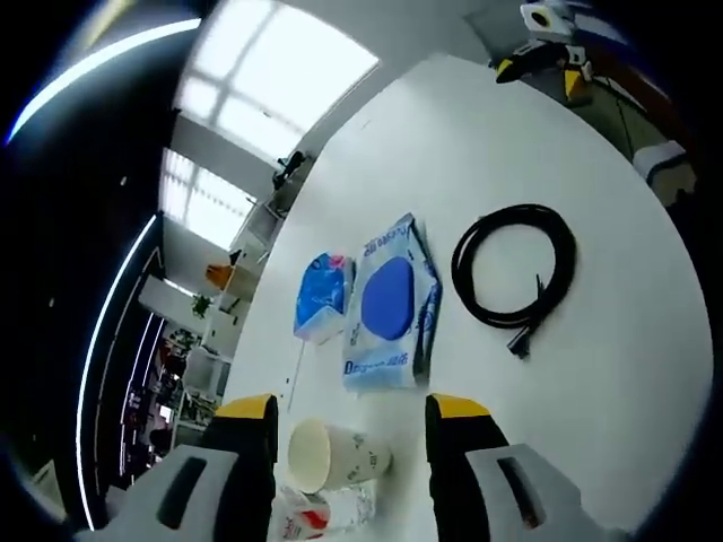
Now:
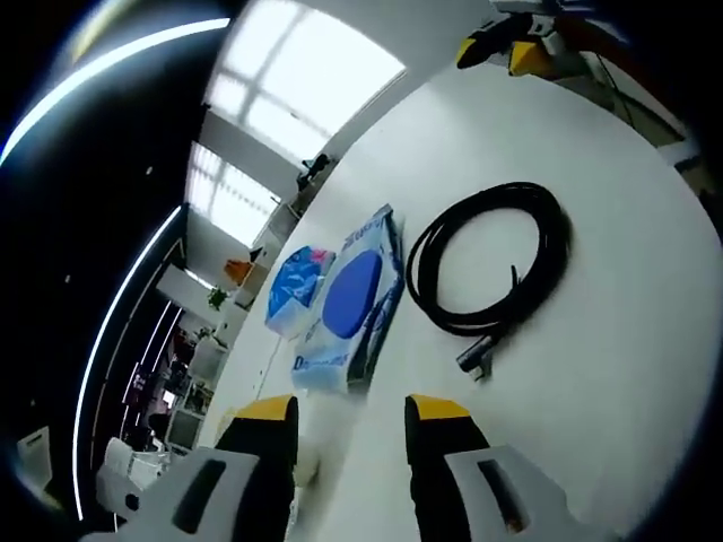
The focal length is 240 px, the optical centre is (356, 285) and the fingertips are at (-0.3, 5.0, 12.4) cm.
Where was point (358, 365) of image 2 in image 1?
[417, 362]
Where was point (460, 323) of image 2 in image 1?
[503, 320]
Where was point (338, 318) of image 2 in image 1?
[382, 322]
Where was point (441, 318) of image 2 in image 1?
[485, 316]
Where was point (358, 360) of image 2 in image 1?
[417, 358]
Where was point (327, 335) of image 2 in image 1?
[370, 339]
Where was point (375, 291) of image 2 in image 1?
[413, 295]
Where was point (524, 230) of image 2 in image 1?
[541, 245]
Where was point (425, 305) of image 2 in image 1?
[469, 306]
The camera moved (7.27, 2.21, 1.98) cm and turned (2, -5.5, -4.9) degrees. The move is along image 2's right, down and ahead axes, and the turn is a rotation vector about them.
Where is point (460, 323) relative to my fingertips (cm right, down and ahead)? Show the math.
Same point in image 1: (503, 320)
Lens distortion: too large to triangulate
Depth by eye ≈ 13.6 cm
Right of the camera ≈ 6.4 cm
Down from the camera ≈ 2.3 cm
From the fingertips = (right, down, depth) − fingertips = (6.4, 2.3, 13.6) − (-0.3, 5.0, 12.4) = (6.7, -2.7, 1.2) cm
Would closing now pinch that exact spot? no
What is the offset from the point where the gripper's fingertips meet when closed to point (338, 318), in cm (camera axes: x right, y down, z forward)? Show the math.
Same point in image 1: (382, 322)
Lens distortion: small
With the camera's turn undone = (382, 322) rotated by (-2, 5.5, 4.9) degrees = (402, 334)
Disparity in x = 402 − 338 = 64 px
Pixels from centre = 402 − 356 = 46 px
Depth = (focal length × move right − pixels from centre × move ahead) / disparity = (240 × 7.27 − 46 × 1.98) / 64 = (1744.8 − 91.08) / 64 = 1653.72 / 64 = 25.8 cm
Right of the camera = (x − centre x) × depth / focal length = (338 − 356) × 25.8 / 240 = -1.9 cm
Down from the camera = (y − centre y) × depth / focal length = (318 − 285) × 25.8 / 240 = 3.5 cm
From the fingertips = (right, down, depth) − fingertips = (-1.9, 3.5, 25.8) − (-0.3, 5.0, 12.4) = (-1.6, -1.5, 13.4) cm
Would closing now pinch that exact spot? no
